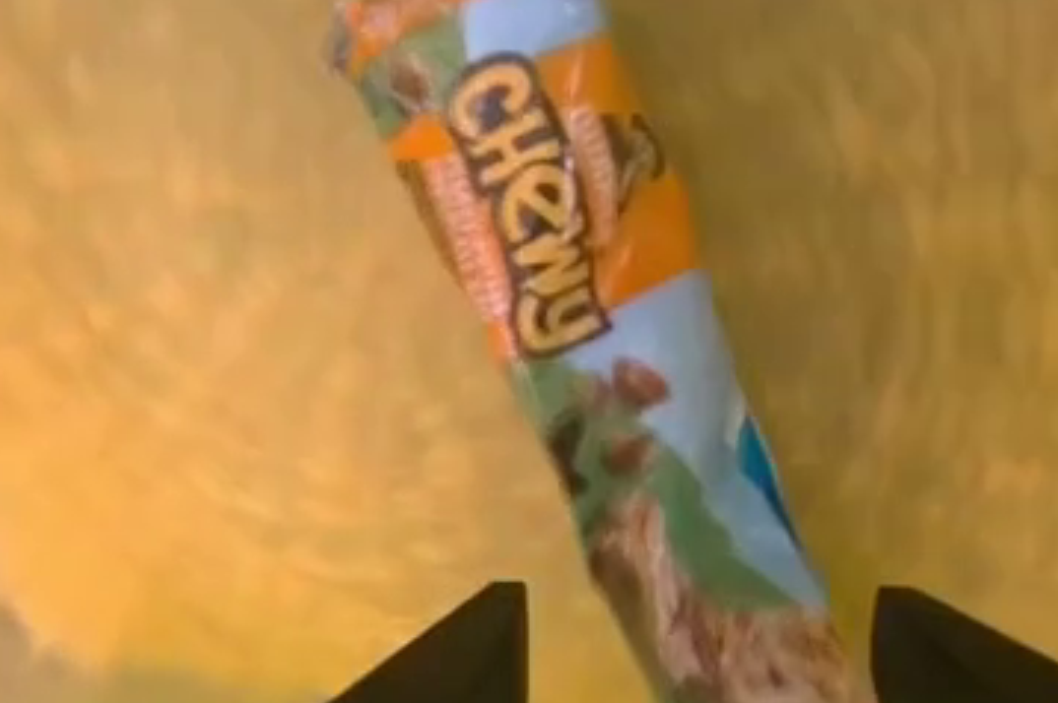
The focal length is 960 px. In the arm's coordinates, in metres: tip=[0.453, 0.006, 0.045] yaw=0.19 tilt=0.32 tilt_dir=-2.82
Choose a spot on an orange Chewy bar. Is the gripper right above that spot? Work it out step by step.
Orange Chewy bar: at (619, 409)
Going straight down, the gripper lands at: (747, 544)
Error right in the picture: about -0.016 m
Error up in the picture: about 0.019 m
Picture right, in the arm's axes = (cos(yaw), sin(yaw)) = (cos(0.19), sin(0.19)) = (0.982, 0.189)
Picture up, in the arm's axes = (-sin(yaw), cos(yaw)) = (-0.189, 0.982)
Move = error right * picture right + error up * picture up = -0.016 * (0.982, 0.189) + 0.019 * (-0.189, 0.982) = (-0.019, 0.016) m
Goal = tip + move = (0.453, 0.006) + (-0.019, 0.016) = (0.434, 0.022) m
Distance to move = sqrt((-0.019)^2 + 0.016^2) = 0.025 m
Lined up (within 0.02 m)? 0.025 >= 0.02, so no
